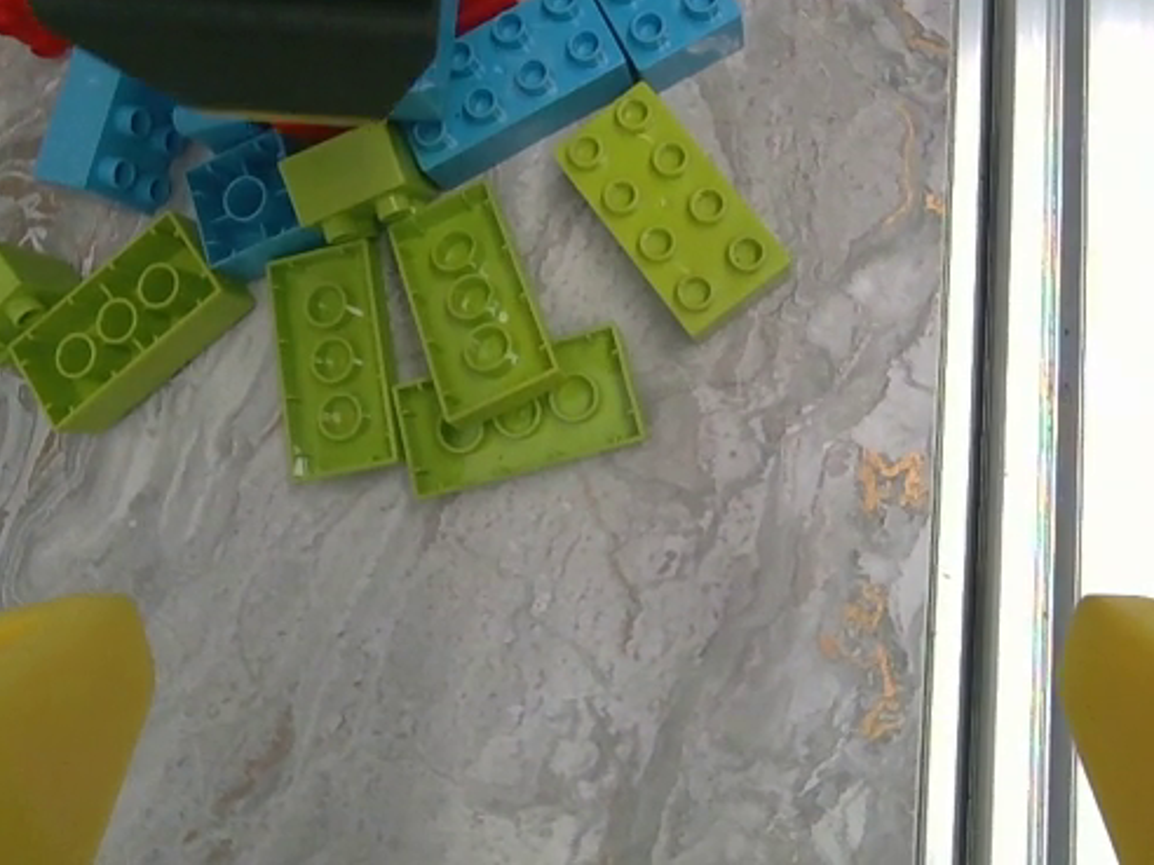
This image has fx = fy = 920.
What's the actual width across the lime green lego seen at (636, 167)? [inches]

1.2 in

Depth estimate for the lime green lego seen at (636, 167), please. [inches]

9.5 in

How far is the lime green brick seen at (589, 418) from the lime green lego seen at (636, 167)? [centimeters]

6.7 cm

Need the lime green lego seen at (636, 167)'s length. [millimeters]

64 mm

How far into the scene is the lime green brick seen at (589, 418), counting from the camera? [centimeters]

24.4 cm

